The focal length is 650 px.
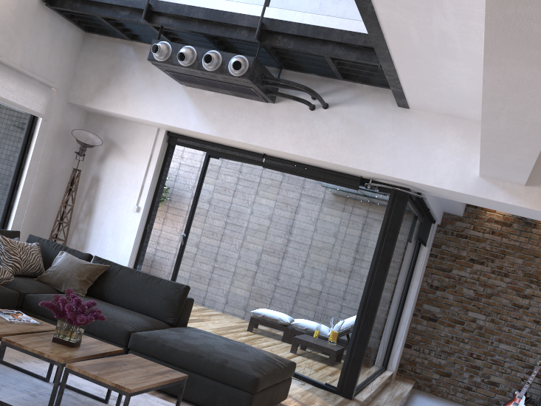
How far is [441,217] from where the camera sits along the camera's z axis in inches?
352

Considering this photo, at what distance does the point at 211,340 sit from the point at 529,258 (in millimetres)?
5339

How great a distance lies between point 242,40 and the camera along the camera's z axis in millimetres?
5592

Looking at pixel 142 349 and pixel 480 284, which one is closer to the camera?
pixel 142 349

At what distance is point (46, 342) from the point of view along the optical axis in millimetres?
3636

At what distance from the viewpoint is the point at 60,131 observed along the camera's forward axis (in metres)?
6.84

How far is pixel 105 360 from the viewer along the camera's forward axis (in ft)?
11.8

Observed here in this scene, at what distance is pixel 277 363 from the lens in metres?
4.91

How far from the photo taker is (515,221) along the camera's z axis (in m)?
8.75

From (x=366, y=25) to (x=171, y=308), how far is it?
2.72 metres

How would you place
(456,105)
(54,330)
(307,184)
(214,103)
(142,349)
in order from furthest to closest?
1. (307,184)
2. (214,103)
3. (456,105)
4. (142,349)
5. (54,330)

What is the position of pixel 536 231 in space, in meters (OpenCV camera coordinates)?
(3.51, 0.38, 8.66)

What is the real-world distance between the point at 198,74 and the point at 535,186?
2.98m

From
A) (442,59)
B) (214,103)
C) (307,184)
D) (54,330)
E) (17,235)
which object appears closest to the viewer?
(54,330)

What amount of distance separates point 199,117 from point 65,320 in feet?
9.84

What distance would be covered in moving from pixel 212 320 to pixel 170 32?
3.06 meters

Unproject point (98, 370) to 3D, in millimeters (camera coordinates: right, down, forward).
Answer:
(-892, 871, 3352)

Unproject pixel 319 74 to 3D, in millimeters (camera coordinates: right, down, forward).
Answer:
(447, -1158, 5982)

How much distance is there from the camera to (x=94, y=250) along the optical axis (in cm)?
695

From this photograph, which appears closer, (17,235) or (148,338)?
(148,338)

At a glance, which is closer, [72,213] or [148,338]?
[148,338]

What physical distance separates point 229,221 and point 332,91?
2055 millimetres

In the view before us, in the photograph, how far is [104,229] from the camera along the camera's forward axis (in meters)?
6.94
